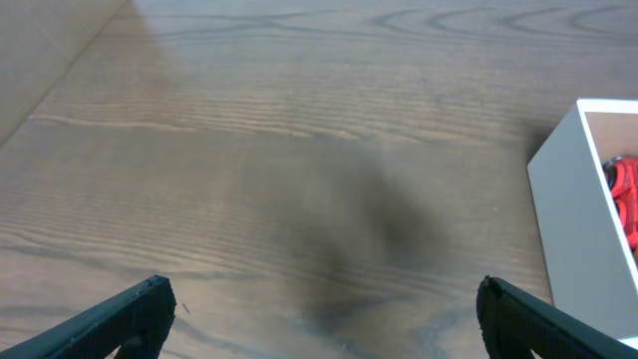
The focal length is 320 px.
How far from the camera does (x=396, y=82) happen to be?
0.448 m

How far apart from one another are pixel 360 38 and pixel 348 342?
0.430 meters

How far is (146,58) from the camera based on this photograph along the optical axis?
543 millimetres

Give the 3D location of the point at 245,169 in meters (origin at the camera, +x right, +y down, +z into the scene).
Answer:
(-0.093, -0.013, 0.395)

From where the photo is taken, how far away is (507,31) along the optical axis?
480 millimetres

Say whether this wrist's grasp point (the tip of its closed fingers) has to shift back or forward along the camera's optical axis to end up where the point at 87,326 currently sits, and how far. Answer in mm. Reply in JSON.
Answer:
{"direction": "back", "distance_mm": 30}

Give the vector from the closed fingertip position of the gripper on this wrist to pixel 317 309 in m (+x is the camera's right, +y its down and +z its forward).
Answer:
(-0.003, 0.087, 0.206)

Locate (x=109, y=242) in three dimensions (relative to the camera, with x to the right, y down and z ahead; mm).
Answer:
(-239, 71, 361)

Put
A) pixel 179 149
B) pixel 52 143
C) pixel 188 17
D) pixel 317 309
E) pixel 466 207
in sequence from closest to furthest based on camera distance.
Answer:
1. pixel 317 309
2. pixel 466 207
3. pixel 179 149
4. pixel 52 143
5. pixel 188 17

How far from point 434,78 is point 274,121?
0.227 metres

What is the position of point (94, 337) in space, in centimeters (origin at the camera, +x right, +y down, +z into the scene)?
(-4.7, 3.3, 6.7)

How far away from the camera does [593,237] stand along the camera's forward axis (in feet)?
0.774

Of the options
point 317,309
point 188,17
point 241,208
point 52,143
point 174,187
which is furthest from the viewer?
point 188,17

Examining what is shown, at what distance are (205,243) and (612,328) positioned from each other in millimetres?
345

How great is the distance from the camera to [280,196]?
0.369 meters

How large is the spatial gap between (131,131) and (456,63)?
18.44 inches

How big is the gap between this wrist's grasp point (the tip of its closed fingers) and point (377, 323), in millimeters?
223

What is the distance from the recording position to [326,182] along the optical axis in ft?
1.223

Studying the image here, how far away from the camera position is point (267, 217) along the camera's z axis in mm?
357

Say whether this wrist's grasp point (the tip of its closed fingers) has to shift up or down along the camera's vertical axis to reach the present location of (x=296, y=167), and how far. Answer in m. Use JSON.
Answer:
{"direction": "up", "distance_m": 0.049}

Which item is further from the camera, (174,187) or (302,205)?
(174,187)

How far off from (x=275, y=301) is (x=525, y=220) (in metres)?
0.263

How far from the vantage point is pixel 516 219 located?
0.328 m

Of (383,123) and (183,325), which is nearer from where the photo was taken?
(183,325)

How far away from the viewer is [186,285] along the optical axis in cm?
32.6

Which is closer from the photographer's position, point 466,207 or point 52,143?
point 466,207

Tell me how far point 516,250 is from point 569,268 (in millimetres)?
50
